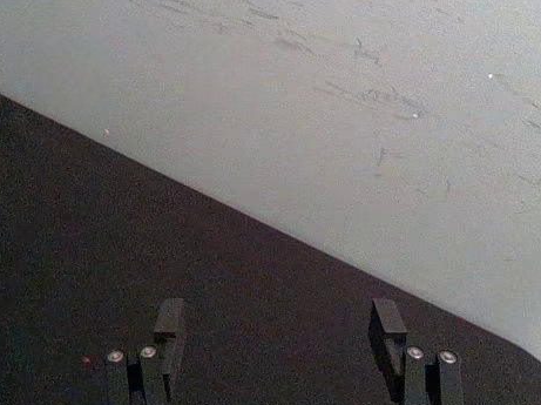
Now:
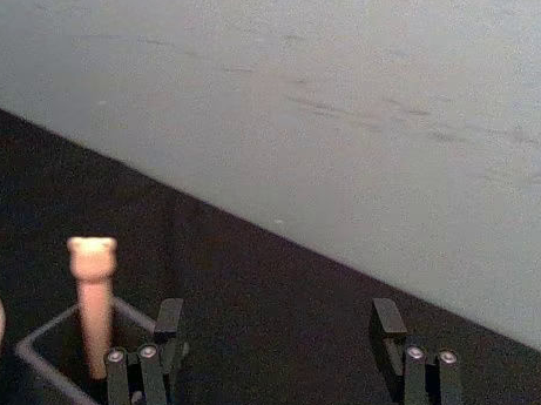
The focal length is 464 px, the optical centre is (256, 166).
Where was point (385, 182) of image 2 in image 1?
[226, 91]
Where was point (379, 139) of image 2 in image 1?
[225, 41]
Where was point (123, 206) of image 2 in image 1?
out of view
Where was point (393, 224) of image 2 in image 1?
[230, 138]
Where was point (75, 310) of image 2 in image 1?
out of view
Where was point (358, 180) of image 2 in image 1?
[198, 86]
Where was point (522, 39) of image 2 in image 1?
out of view
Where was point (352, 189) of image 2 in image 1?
[191, 97]
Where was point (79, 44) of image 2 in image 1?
out of view
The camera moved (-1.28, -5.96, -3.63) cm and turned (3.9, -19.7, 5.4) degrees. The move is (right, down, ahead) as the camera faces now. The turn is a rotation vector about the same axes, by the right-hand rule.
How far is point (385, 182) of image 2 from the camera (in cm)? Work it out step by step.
In image 1: (226, 91)
Lens distortion: small
With the camera's turn undone = (226, 91) rotated by (-3.9, 19.7, -5.4) degrees = (383, 117)
Parallax in y = 117 − 182 = -65 px
Pixels from centre = 117 − 166 = -49 px
Depth = (focal length × move down − pixels from centre × move ahead) ÷ parallax = (464 × (-5.96) − (-49) × (-3.63)) ÷ (-65) = (-2765.44 − 177.87) ÷ (-65) = -2943.31 ÷ (-65) = 45.3 cm
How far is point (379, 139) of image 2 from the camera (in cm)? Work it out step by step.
In image 1: (225, 41)
Lens distortion: small
With the camera's turn undone = (225, 41) rotated by (-3.9, 19.7, -5.4) degrees = (376, 67)
Parallax in y = 67 − 139 = -72 px
Pixels from centre = 67 − 166 = -99 px
Depth = (focal length × move down − pixels from centre × move ahead) ÷ parallax = (464 × (-5.96) − (-99) × (-3.63)) ÷ (-72) = (-2765.44 − 359.37) ÷ (-72) = -3124.81 ÷ (-72) = 43.4 cm
